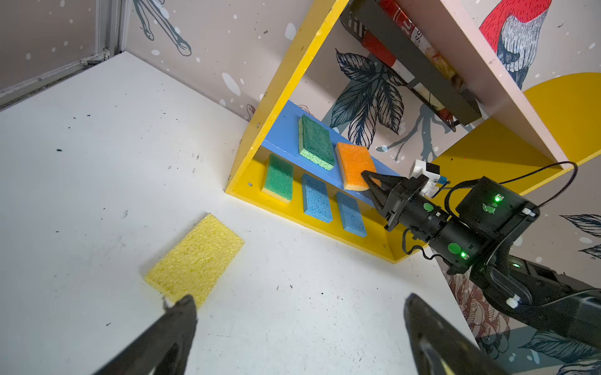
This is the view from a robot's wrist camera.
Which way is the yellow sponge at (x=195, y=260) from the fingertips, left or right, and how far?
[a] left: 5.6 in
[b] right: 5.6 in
[a]
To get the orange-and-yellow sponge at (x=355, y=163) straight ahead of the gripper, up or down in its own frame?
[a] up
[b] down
[b]
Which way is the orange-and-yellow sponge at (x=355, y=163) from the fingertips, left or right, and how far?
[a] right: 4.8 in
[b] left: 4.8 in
[a]
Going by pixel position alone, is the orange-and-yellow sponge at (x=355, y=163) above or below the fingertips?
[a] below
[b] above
[b]
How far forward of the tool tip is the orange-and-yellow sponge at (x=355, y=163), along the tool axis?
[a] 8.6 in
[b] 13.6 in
[b]
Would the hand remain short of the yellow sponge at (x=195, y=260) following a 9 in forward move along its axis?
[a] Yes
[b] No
[b]
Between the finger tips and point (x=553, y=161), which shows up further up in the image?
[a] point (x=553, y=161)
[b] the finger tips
[a]
